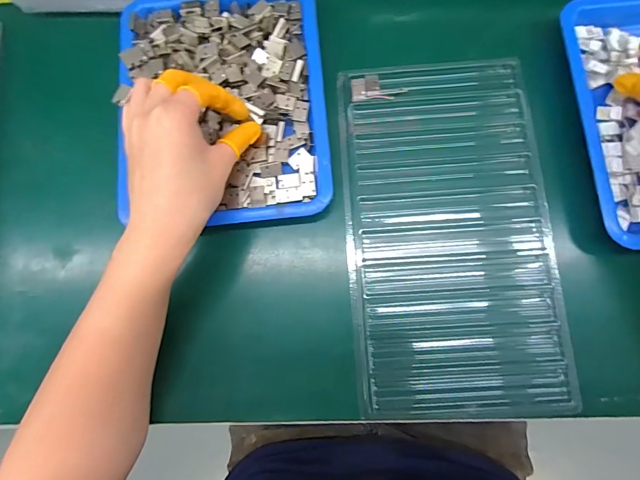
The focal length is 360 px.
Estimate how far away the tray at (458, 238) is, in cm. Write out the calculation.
Endpoints: (438, 65), (472, 418)
Physical size ≈ 29.1 cm
Apparent size = √((472 - 438)² + (418 - 65)²) = 355 px
Depth = focal length · physical size / apparent size = 360 · 29.1 / 355 = 29.5 cm
